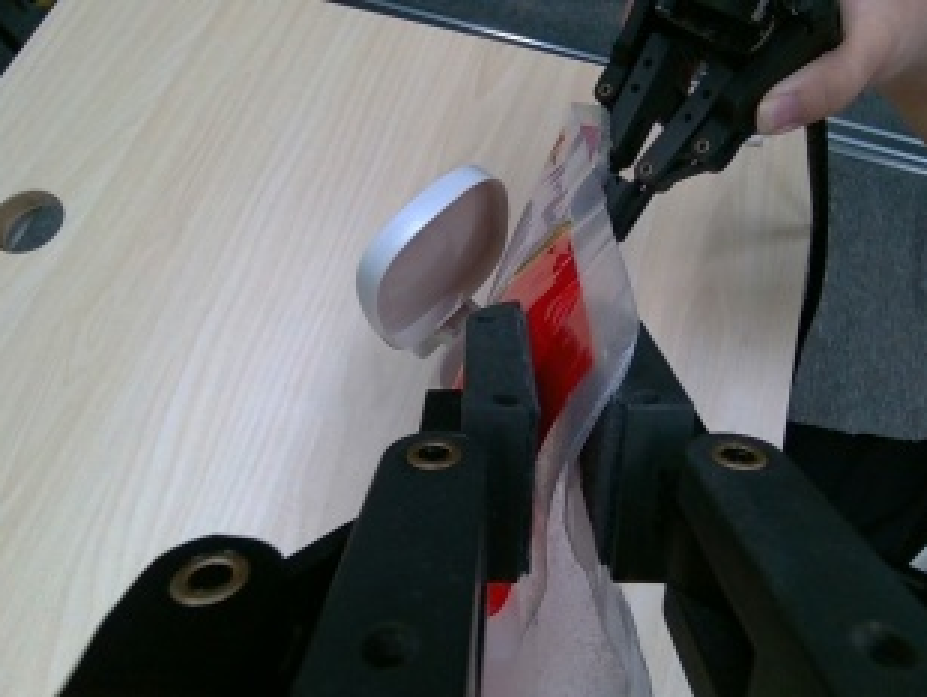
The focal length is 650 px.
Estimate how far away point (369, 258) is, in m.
0.232
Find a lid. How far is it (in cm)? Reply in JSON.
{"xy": [432, 255], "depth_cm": 25.5}
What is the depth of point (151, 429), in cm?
38.4
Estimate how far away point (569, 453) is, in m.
0.093
